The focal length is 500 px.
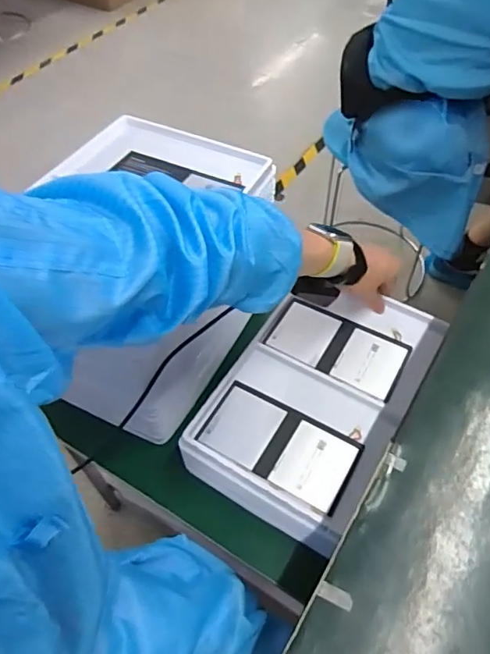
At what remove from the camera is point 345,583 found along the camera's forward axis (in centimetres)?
35.1

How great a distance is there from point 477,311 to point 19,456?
42.7 cm

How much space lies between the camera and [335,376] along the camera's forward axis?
639 mm

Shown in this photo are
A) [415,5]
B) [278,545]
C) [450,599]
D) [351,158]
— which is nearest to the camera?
[450,599]

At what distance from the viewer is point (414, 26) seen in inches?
35.00

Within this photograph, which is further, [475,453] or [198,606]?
[198,606]

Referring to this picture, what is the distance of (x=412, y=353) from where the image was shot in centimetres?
65.6

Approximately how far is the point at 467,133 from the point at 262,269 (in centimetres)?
68.0

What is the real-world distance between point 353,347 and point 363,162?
624 millimetres

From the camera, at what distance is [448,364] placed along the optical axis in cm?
46.2

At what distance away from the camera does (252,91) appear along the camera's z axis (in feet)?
8.614

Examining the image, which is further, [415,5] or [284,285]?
[415,5]

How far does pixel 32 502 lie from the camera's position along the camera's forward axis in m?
0.280

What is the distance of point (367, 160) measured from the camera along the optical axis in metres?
1.107

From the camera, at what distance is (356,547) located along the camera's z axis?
0.366 metres

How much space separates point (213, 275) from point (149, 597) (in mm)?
277

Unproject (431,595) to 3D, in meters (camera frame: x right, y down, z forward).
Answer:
(0.127, 0.182, 0.344)

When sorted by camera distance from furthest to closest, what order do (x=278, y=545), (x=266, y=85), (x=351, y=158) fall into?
(x=266, y=85)
(x=351, y=158)
(x=278, y=545)

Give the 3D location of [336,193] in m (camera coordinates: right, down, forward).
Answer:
(0.227, -0.331, 1.246)

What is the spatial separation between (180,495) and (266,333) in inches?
9.24

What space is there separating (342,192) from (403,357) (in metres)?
0.688

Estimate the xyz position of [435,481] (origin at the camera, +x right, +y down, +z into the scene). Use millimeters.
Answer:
(149, 121, 393)
